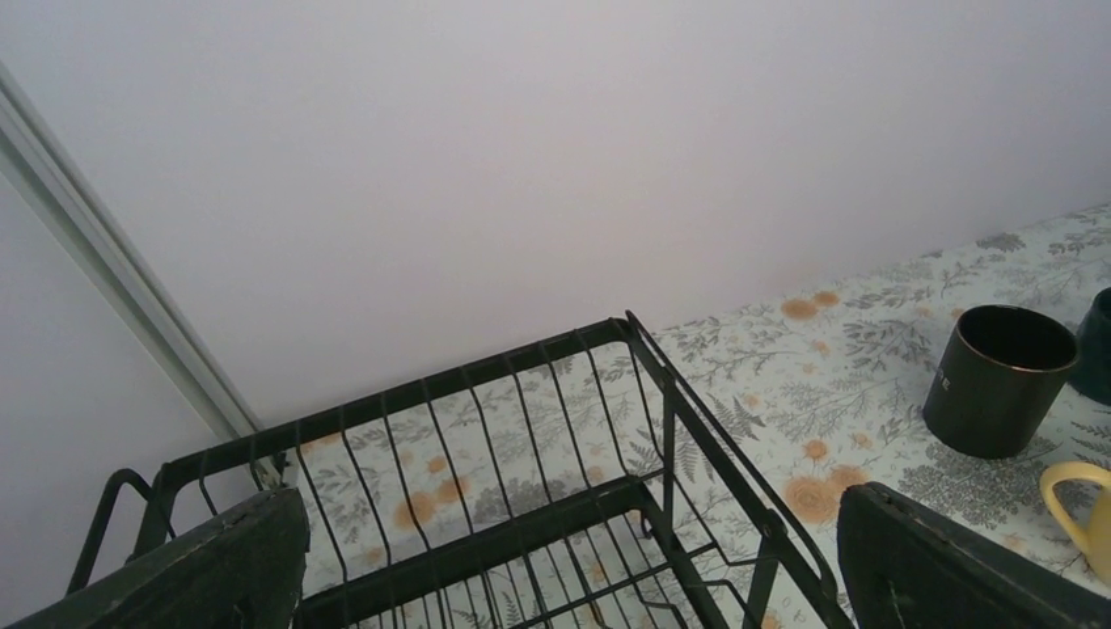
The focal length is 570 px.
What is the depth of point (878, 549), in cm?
8.1
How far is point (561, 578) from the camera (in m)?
0.450
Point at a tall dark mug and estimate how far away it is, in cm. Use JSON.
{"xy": [1012, 341], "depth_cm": 49.5}
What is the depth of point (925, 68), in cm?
57.4
